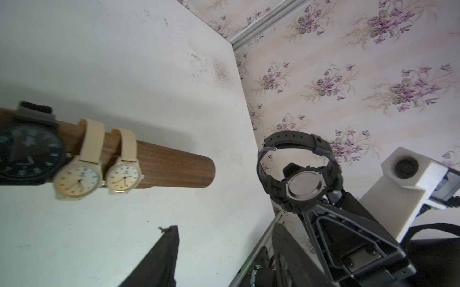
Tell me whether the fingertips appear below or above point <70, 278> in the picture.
above

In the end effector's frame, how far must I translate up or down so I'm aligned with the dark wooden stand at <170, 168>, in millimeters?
down: 41 mm

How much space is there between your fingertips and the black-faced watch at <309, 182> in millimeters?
114 mm

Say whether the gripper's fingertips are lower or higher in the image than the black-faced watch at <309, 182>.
lower

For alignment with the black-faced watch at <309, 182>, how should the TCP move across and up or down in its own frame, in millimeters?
right: 86 mm and down: 25 mm

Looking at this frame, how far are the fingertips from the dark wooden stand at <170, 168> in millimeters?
147 mm

